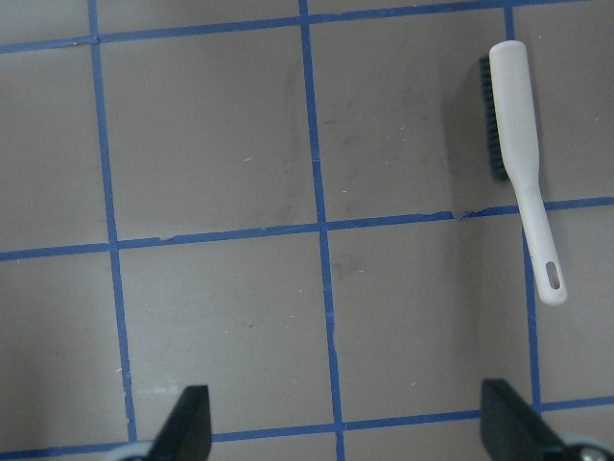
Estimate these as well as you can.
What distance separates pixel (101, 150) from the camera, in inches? Around 20.1 inches.
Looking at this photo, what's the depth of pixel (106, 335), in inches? Around 20.5 inches.
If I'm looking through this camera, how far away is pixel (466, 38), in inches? Around 20.0 inches.
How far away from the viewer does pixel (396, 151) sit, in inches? Around 20.3 inches.
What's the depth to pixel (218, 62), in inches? Around 20.0 inches.
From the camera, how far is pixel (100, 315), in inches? Around 20.5 inches.
